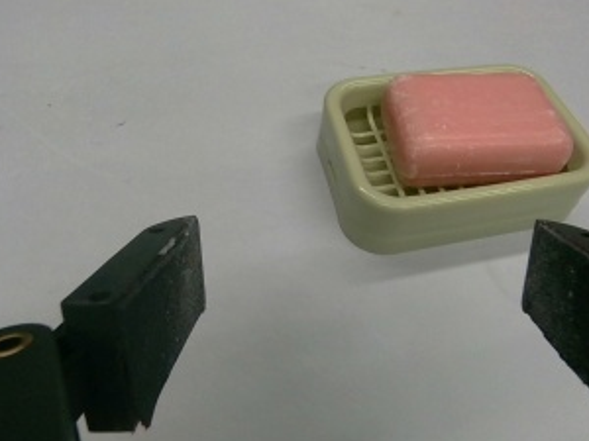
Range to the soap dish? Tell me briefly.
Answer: 0.177 metres from the camera.
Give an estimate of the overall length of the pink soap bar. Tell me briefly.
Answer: About 0.079 metres.
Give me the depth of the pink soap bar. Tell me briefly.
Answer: It's 0.182 metres away.
